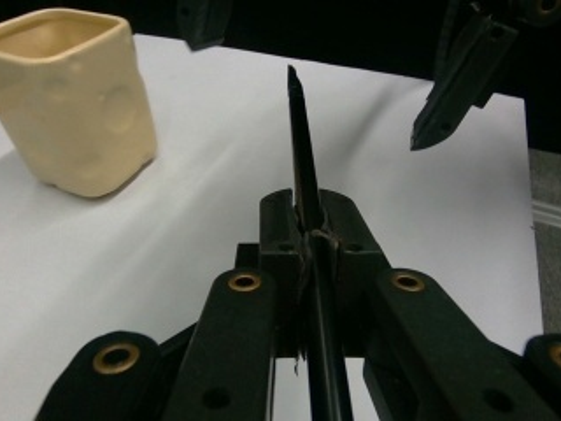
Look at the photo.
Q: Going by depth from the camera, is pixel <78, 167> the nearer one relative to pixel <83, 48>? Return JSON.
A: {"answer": false}
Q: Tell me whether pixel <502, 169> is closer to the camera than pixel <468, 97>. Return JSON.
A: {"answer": false}
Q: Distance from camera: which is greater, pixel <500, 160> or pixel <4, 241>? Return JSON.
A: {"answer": "pixel <500, 160>"}
